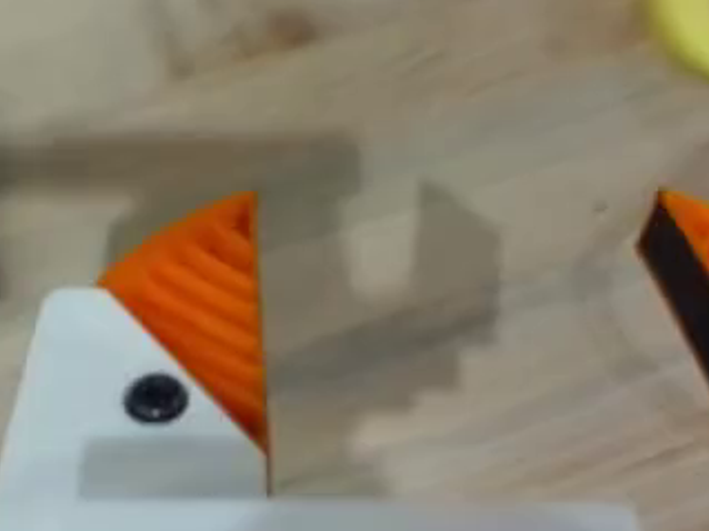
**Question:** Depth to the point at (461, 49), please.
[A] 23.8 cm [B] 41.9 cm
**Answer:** B

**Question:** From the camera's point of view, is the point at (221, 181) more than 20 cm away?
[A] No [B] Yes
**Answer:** B

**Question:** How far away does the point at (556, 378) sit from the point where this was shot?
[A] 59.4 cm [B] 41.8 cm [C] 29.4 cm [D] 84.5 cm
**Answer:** B

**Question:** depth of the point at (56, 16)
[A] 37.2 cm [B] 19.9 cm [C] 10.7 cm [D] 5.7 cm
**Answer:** A

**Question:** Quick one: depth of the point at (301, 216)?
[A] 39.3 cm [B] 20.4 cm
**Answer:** A

